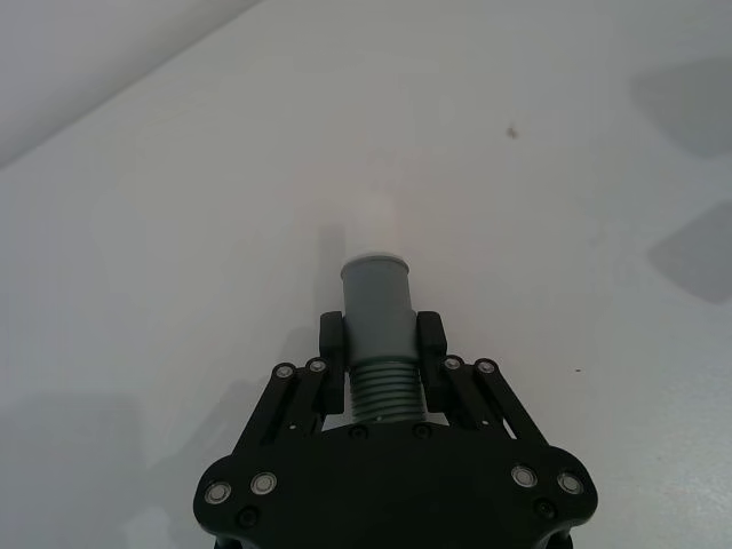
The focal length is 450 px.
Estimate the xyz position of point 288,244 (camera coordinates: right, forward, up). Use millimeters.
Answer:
(-34, 204, 14)

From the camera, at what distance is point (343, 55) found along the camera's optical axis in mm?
252

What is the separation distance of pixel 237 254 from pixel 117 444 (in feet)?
0.296

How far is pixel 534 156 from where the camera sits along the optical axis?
0.682ft

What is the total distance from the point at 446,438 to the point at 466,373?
3.4 centimetres

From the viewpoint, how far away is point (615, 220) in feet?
0.622

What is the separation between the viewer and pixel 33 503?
17.2 cm

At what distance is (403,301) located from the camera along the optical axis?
155 millimetres

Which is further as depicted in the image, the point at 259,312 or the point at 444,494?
the point at 259,312

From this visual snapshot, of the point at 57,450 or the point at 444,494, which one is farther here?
the point at 57,450

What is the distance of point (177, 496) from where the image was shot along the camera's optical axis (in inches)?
6.45

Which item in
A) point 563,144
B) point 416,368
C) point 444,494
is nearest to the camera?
point 444,494

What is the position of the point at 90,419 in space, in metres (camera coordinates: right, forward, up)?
(-0.112, 0.182, -0.058)

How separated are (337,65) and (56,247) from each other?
0.576ft

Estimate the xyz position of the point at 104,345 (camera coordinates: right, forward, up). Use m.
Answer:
(-0.114, 0.195, -0.031)

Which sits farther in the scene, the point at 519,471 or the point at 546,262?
the point at 546,262

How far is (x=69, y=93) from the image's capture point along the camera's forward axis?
0.267 meters

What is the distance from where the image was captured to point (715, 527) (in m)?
0.140

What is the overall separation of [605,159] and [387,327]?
0.133 meters

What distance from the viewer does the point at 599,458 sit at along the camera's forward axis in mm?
152

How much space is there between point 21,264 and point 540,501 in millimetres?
253

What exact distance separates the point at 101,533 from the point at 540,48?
11.49 inches

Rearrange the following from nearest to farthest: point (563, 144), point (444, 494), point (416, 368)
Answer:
point (444, 494) < point (416, 368) < point (563, 144)
